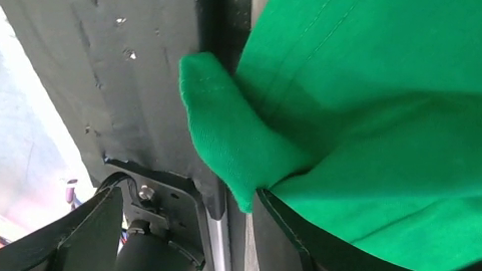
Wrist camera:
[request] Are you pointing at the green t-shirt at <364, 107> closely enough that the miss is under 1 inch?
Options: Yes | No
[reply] No
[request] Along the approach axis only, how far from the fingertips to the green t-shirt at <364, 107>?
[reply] 0.7 inches
